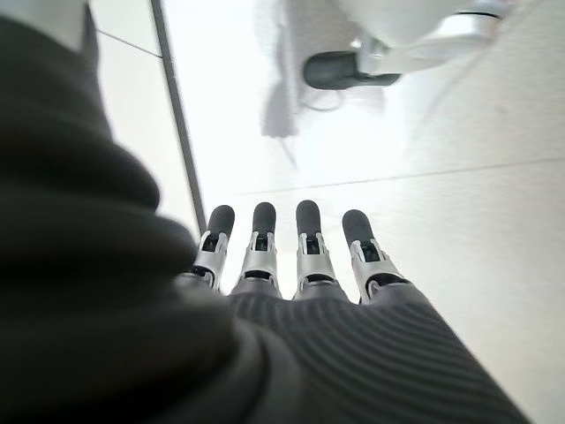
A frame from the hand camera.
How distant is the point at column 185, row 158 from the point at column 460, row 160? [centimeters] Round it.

~49 cm

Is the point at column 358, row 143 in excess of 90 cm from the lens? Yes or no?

no

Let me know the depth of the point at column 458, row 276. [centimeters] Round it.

~52 cm

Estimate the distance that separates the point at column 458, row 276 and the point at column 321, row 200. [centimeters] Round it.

~30 cm

